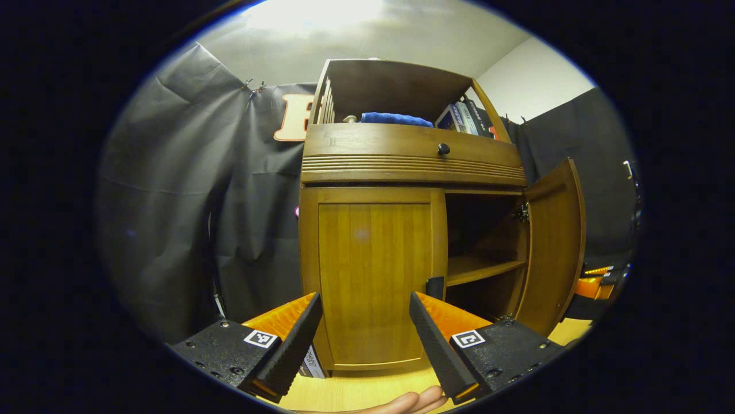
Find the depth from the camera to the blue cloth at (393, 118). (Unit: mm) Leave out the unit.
372

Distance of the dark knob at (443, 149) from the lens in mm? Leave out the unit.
322

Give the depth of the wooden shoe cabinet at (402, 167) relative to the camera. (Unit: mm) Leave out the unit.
329

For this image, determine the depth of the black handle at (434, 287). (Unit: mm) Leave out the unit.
279

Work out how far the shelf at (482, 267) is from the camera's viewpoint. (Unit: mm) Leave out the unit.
396

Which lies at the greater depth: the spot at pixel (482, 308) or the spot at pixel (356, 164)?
spot at pixel (482, 308)

